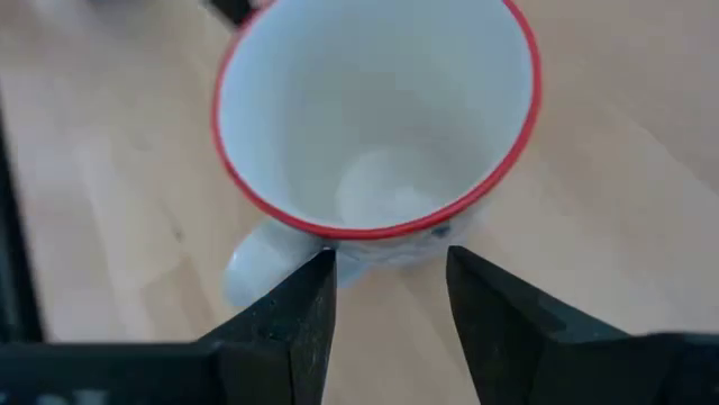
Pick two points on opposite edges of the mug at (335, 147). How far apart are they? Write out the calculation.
Actual size ≈ 7.4 cm
Endpoints: (220, 156), (529, 132)
Size in pixels = sqrt((529 - 220)^2 + (156 - 132)^2) = 310 px
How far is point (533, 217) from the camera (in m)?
0.175
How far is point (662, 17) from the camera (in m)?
0.195
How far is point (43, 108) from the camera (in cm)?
25.6
